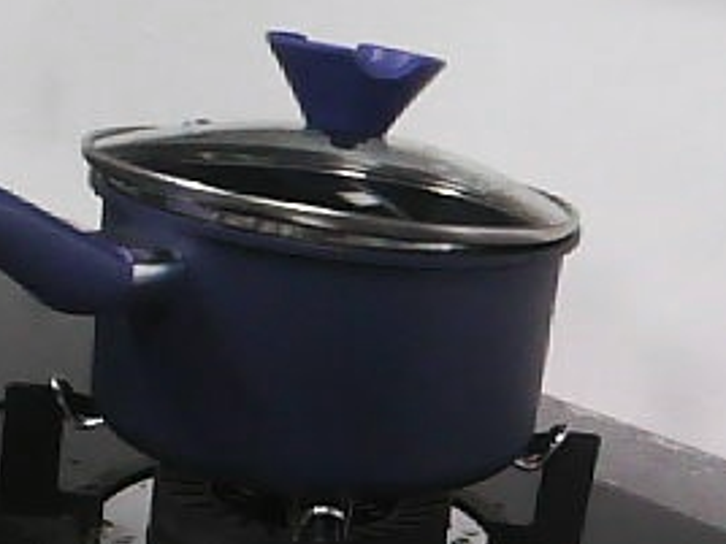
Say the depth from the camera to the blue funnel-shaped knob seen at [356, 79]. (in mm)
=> ~435mm
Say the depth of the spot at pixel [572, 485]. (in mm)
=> ~495mm
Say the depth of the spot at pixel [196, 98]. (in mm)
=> ~911mm
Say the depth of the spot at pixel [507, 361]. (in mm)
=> ~428mm
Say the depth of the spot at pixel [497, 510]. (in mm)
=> ~523mm
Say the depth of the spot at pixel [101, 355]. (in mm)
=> ~444mm
